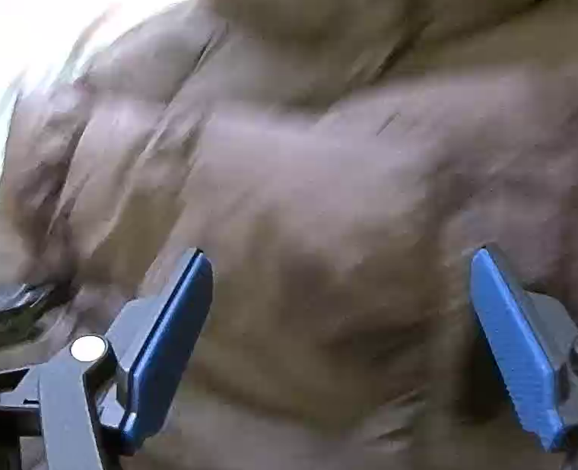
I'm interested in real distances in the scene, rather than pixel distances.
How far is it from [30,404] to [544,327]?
0.324ft

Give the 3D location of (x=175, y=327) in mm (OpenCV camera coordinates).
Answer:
(-25, 21, 99)

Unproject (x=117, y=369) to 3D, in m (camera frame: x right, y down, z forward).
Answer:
(-0.032, 0.027, 0.083)

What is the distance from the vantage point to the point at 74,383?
7.4cm

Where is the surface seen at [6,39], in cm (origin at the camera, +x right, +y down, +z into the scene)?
(-38.5, -23.1, 50.1)

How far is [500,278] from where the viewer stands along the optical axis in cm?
9.9

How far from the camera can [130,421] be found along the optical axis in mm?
73

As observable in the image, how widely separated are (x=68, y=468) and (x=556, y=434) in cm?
7.5

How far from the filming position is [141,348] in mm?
87

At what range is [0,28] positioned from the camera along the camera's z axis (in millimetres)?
523

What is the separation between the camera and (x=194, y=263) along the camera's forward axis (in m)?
0.113

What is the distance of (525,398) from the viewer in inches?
3.07

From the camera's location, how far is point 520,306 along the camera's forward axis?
0.089m

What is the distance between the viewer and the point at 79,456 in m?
0.060
